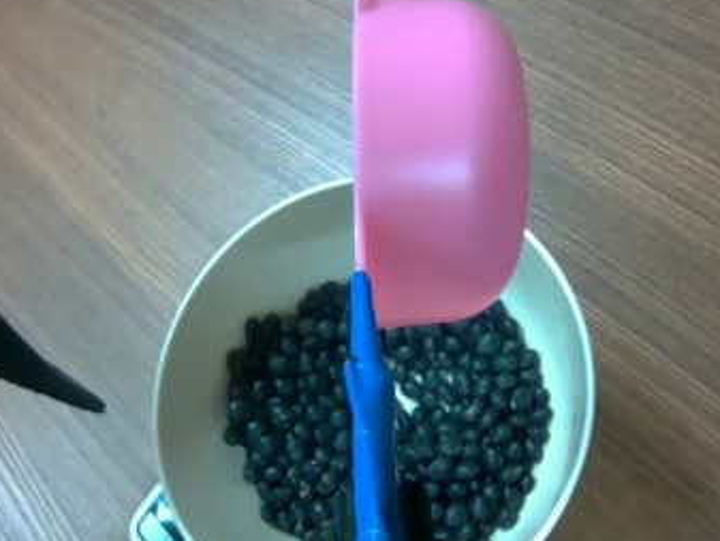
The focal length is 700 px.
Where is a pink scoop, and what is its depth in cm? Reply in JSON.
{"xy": [443, 122], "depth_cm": 12.9}
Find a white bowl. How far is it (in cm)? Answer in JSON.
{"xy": [291, 251], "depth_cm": 30.3}
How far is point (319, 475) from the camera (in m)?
0.290
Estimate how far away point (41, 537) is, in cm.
39.3
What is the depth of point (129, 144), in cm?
46.1
